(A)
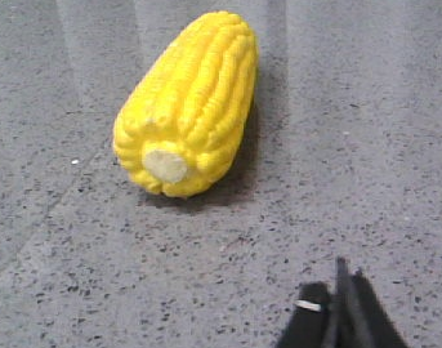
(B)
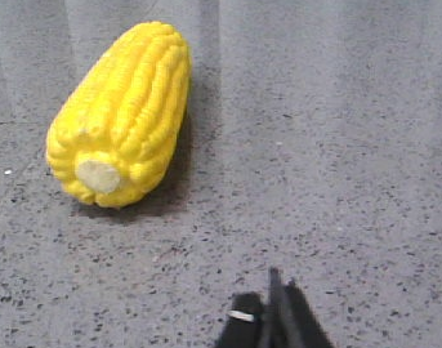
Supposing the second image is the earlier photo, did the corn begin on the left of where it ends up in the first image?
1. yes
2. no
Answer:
1. yes
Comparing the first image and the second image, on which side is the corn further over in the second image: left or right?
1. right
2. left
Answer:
2. left
